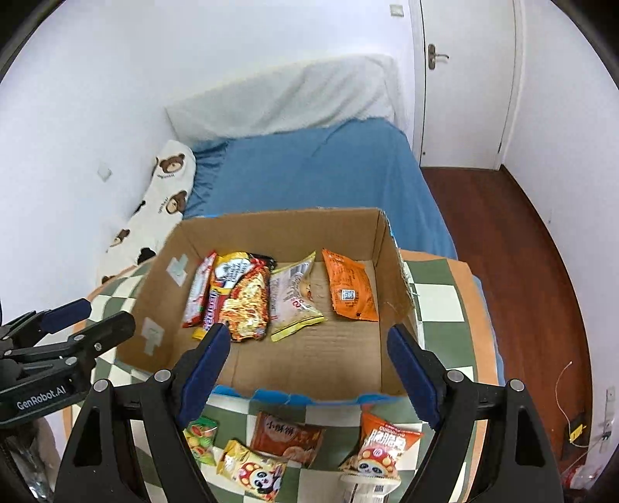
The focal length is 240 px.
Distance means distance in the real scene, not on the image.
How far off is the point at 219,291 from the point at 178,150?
4.370 feet

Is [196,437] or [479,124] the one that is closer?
[196,437]

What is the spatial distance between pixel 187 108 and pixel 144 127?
32.3cm

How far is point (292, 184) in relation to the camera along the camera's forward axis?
1.04 metres

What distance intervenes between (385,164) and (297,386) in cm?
99.5

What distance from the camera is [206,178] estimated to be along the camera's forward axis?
1240 millimetres

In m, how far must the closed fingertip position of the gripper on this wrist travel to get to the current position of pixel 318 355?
0.20

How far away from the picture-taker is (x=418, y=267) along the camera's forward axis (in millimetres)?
400

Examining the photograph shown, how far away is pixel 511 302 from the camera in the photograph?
36.49 inches

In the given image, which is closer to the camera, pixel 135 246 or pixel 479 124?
pixel 135 246

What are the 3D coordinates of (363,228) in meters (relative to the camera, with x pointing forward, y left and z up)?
(0.347, -0.080, 0.047)

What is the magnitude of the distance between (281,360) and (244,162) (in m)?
1.19

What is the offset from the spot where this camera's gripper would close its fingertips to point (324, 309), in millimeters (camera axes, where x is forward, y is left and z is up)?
(213, -21, -34)

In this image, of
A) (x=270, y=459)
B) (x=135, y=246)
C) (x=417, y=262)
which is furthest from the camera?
(x=135, y=246)

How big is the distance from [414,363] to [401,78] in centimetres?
158.4

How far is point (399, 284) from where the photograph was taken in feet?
0.86

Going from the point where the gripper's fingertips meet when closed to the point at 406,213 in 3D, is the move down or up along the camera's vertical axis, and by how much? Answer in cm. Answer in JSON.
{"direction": "up", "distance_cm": 20.7}

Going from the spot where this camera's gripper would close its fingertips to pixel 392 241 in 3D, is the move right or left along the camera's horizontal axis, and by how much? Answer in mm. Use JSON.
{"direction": "right", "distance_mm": 101}

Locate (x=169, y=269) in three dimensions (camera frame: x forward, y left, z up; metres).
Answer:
(0.334, 0.221, -0.015)

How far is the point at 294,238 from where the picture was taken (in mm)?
371

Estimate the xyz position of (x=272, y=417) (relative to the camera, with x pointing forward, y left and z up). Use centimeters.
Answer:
(26.2, 4.8, -20.4)

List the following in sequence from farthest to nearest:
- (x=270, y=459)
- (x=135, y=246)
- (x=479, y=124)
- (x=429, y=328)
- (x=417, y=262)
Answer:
1. (x=479, y=124)
2. (x=135, y=246)
3. (x=417, y=262)
4. (x=429, y=328)
5. (x=270, y=459)

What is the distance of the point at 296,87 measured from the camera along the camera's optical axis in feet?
3.75

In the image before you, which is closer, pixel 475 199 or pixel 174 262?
pixel 174 262

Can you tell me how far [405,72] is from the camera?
103.2 centimetres

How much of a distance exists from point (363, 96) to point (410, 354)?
4.926ft

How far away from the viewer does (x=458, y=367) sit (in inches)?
10.27
